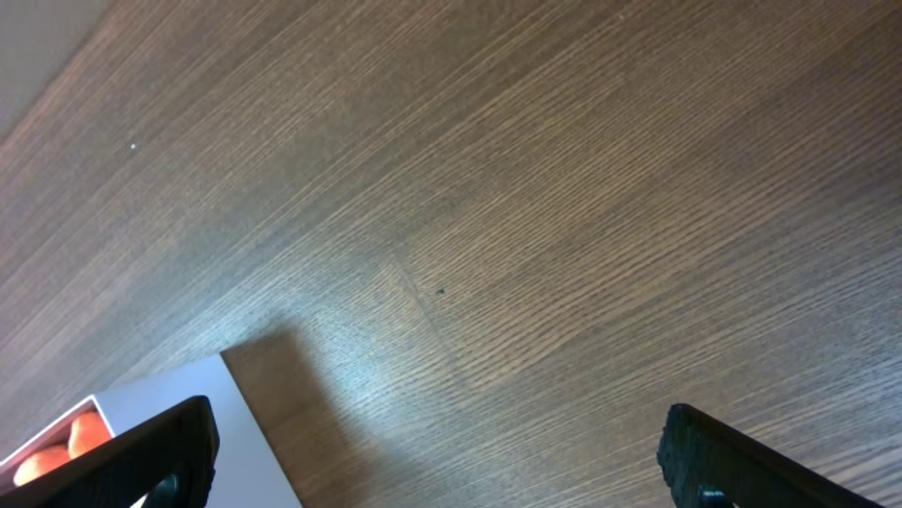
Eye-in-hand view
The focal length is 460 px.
The Euclidean distance from the gripper fingertips to the container at 136,400 is 25.0 centimeters.
The Euclidean distance from the gripper fingertips to the orange toy at 89,432 is 28.2 centimeters.
